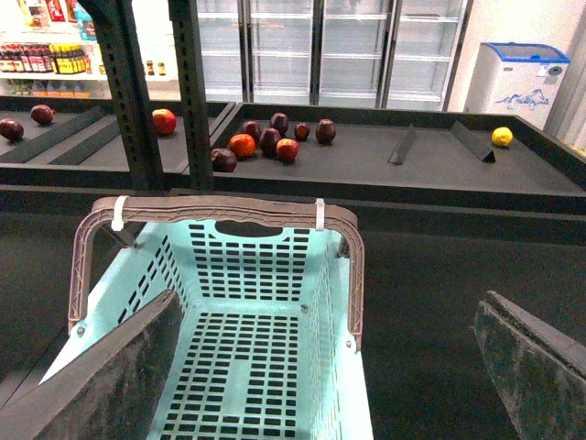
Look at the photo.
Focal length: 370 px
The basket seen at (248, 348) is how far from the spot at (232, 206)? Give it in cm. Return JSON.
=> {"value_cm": 31}
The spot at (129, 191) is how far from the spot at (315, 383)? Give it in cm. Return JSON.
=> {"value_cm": 69}
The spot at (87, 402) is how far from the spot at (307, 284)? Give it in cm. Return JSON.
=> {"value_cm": 56}
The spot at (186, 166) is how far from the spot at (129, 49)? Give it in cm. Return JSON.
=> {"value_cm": 33}
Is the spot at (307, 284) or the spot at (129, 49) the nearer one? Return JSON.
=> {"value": "spot at (307, 284)"}
